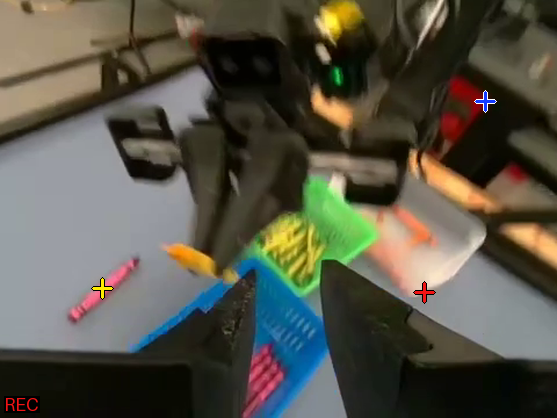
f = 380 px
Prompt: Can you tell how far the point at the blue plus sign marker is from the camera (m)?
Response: 0.804 meters

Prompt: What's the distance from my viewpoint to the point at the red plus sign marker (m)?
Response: 0.501 meters

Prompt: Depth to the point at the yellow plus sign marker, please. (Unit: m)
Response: 0.343 meters

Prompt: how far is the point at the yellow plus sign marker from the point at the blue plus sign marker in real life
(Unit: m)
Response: 0.803 meters

